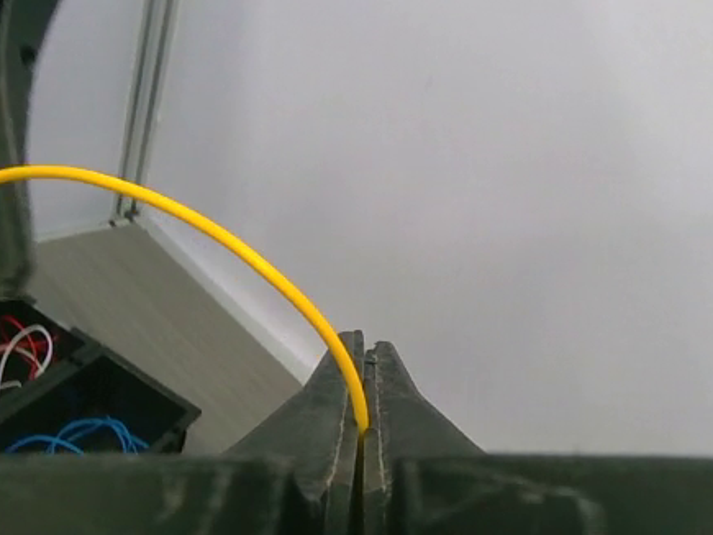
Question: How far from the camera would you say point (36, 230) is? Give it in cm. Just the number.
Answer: 89.2

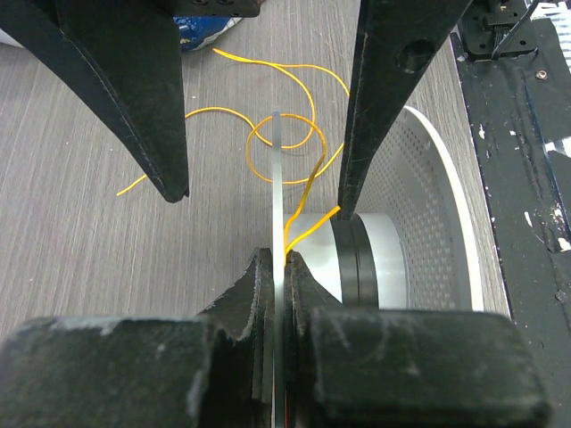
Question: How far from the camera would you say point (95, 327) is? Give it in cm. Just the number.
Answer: 3.4

